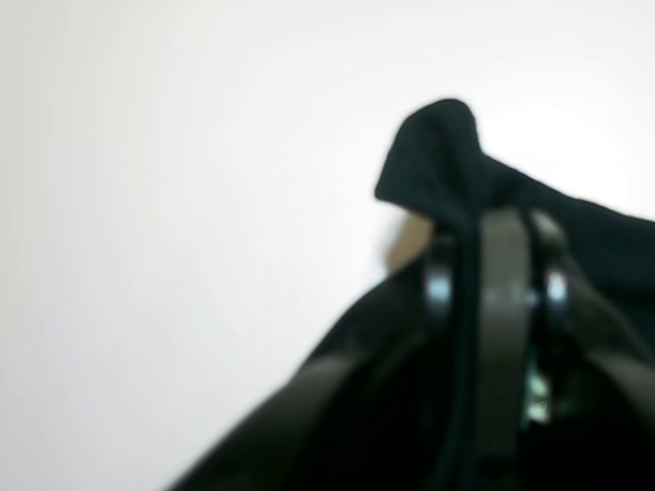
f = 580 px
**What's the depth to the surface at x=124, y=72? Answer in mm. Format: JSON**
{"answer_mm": 164}

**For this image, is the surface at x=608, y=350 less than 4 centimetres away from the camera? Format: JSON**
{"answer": false}

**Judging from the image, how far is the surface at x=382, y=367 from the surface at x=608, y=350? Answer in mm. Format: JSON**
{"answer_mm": 33}

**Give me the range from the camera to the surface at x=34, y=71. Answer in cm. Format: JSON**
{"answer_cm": 16.8}

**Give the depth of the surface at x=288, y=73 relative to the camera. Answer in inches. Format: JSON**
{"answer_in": 6.2}

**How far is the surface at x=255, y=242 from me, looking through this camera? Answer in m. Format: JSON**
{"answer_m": 0.145}

